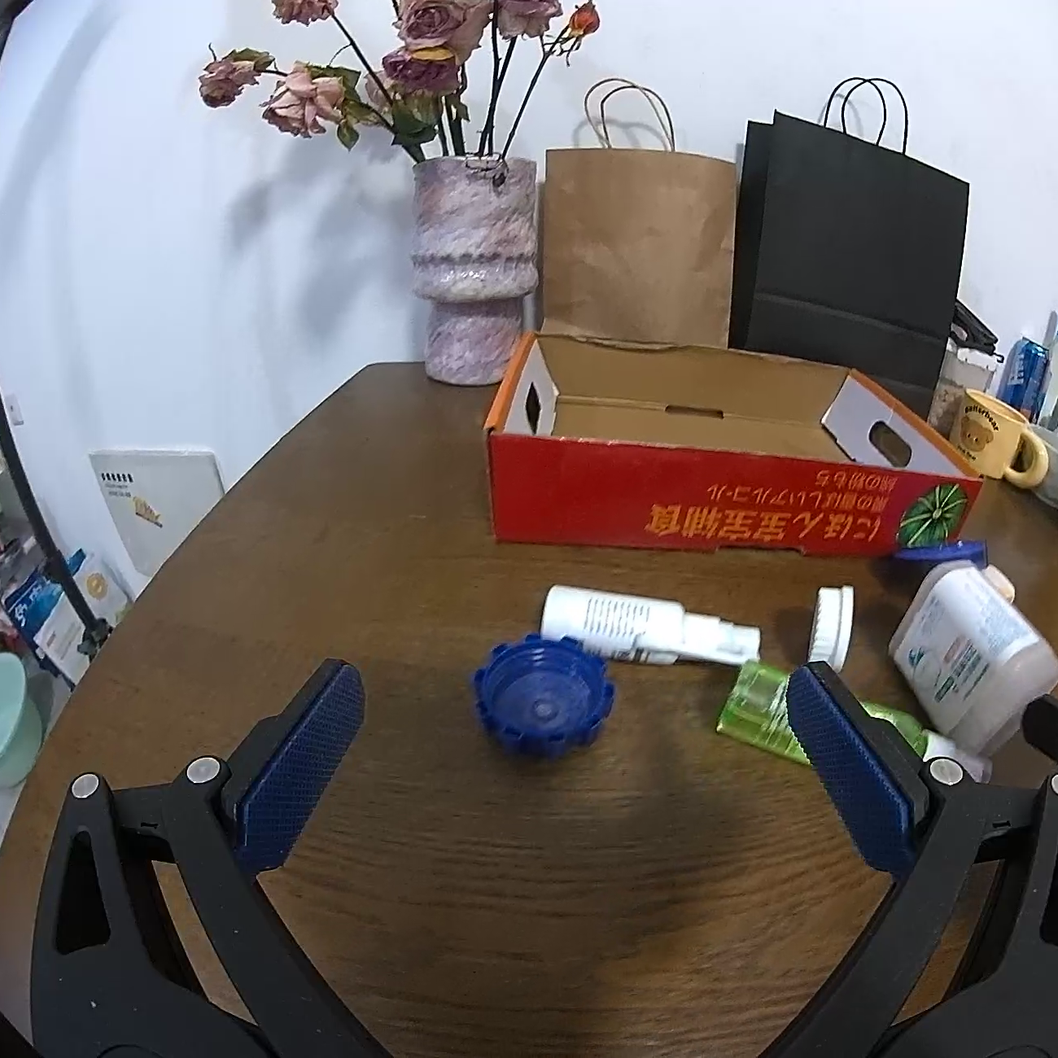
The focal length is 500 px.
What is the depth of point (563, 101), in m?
0.415
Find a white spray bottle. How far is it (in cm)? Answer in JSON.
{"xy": [643, 625], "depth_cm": 20.5}
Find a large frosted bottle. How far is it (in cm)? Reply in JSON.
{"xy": [972, 656], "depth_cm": 15.7}
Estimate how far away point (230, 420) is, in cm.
64.6
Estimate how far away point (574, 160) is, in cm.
42.9
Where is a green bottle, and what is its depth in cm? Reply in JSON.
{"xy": [765, 710], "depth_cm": 16.8}
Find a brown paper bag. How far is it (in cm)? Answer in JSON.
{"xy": [635, 245], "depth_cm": 45.8}
